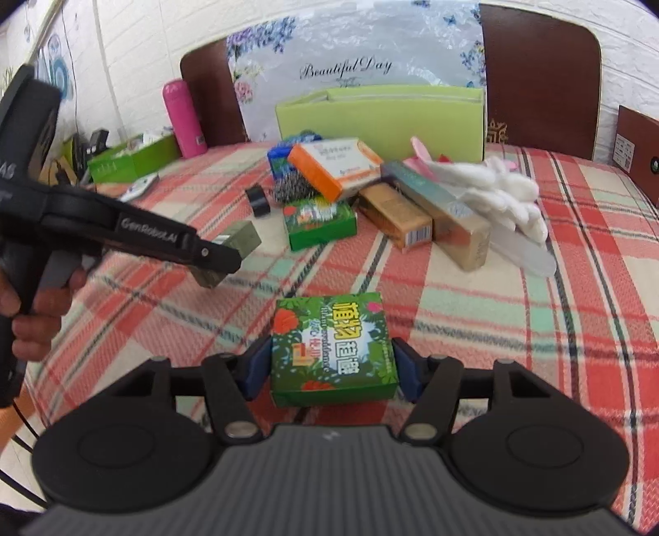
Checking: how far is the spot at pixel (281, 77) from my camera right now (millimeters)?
roughly 499 mm
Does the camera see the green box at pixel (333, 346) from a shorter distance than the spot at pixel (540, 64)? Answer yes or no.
yes
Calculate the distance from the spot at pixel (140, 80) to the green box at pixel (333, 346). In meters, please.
roughly 0.926 m
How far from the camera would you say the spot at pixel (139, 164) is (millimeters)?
roughly 548 mm
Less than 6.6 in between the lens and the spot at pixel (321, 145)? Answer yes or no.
no
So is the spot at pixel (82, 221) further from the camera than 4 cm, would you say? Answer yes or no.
yes
